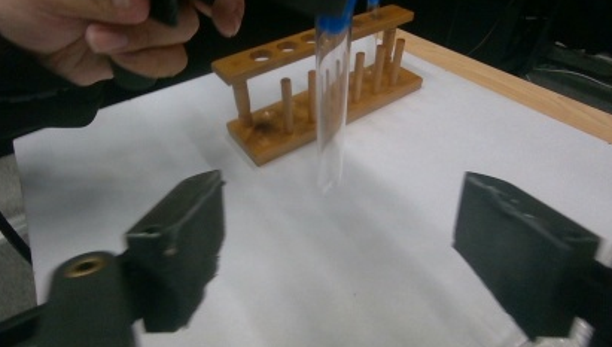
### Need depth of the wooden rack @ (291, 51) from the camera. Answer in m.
0.325 m

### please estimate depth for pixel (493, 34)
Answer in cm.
132.4 cm

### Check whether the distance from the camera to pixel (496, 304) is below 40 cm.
Yes

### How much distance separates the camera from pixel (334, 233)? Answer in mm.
264 mm

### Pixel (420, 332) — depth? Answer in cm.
20.7 cm

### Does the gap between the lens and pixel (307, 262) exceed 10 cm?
Yes

